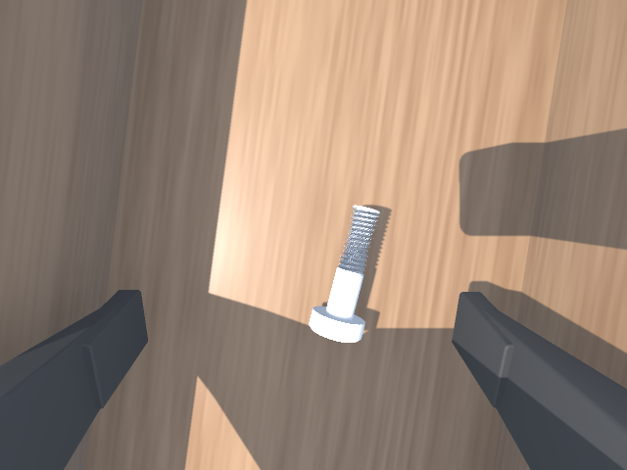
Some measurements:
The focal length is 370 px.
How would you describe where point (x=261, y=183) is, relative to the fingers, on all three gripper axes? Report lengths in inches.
0.6 in to the left, 1.6 in up and 1.0 in forward
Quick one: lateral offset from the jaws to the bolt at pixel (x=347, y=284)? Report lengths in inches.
0.6 in to the right
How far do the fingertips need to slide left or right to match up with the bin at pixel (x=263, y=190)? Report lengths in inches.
0.6 in to the left
